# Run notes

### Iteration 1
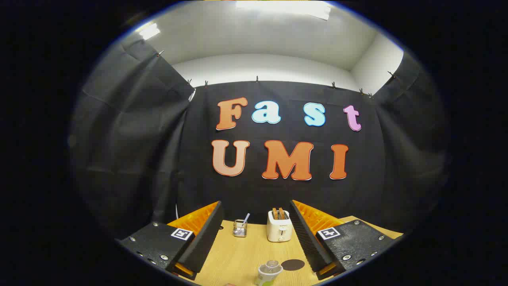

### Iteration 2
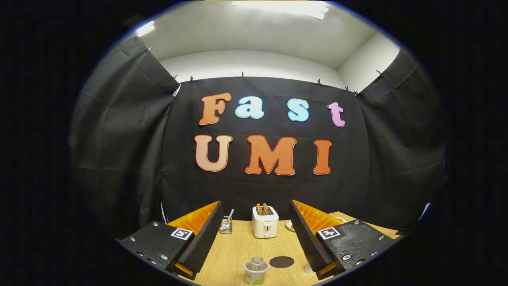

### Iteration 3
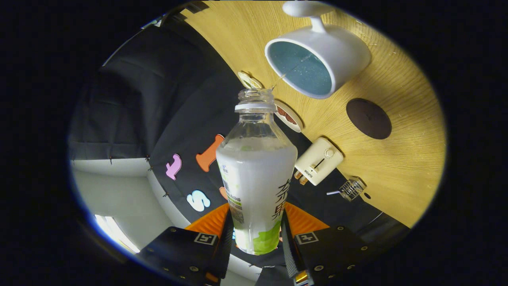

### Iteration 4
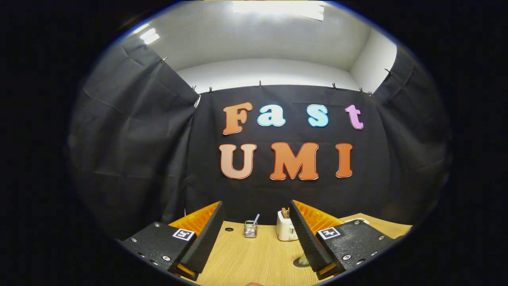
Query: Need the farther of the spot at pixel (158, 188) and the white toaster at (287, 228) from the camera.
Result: the spot at pixel (158, 188)
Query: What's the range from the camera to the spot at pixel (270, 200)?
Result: about 800 mm
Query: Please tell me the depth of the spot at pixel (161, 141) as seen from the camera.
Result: about 710 mm
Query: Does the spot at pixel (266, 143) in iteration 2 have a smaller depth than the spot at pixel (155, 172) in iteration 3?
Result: yep
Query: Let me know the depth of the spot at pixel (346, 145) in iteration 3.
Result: about 294 mm
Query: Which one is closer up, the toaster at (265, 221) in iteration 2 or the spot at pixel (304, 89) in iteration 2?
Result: the toaster at (265, 221) in iteration 2
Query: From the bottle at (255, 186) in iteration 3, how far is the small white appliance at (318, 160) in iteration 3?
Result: about 347 mm
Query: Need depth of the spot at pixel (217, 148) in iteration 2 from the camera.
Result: about 868 mm
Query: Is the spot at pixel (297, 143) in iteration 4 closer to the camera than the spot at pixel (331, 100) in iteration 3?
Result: nope
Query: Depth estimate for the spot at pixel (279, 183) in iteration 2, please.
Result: about 812 mm
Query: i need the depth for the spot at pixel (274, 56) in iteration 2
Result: about 1709 mm
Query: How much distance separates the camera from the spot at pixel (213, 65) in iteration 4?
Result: about 1939 mm
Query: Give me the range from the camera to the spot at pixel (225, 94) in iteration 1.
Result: about 1090 mm
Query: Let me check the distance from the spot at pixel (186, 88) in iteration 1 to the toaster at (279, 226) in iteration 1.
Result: about 1459 mm
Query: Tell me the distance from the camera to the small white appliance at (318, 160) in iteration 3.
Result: about 368 mm
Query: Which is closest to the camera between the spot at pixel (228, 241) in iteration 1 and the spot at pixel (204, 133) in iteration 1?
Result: the spot at pixel (228, 241) in iteration 1
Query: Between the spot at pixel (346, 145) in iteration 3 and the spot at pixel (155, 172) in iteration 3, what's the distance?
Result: about 1669 mm
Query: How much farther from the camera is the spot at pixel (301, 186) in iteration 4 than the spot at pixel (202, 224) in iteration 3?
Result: 710 mm
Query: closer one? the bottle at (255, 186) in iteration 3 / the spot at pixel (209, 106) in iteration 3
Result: the bottle at (255, 186) in iteration 3
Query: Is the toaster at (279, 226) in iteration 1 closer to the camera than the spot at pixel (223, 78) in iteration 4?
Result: yep
